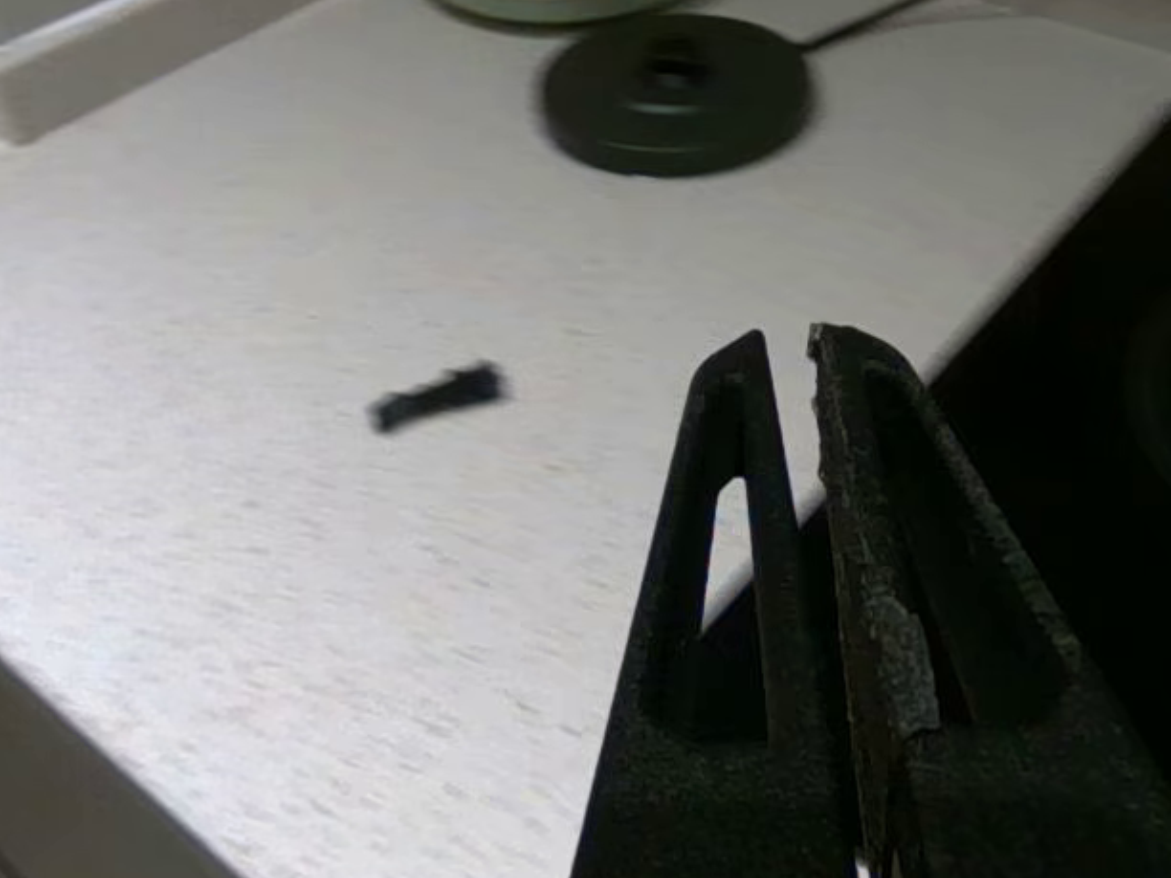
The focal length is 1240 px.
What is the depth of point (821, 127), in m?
0.62
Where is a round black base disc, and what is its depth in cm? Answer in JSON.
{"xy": [682, 88], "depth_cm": 61.1}
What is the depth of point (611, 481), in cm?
44.4
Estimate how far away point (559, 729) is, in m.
0.37
